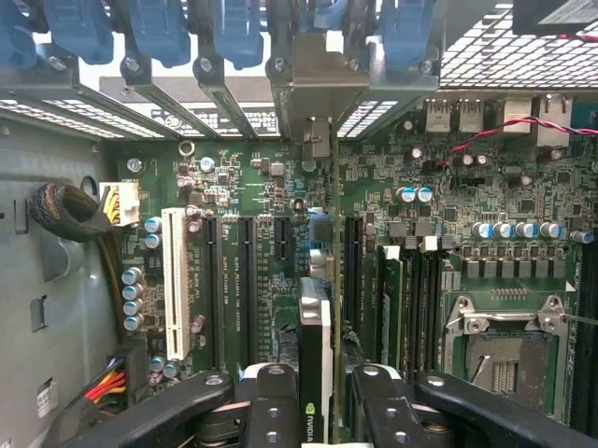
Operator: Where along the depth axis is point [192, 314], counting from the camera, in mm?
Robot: 218mm
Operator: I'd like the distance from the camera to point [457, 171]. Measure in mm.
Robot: 212mm
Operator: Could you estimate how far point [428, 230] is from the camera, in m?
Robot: 0.214m
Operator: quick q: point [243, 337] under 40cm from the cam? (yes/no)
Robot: yes
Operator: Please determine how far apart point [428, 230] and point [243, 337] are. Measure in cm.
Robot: 12.6cm
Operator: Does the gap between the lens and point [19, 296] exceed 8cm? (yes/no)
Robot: yes
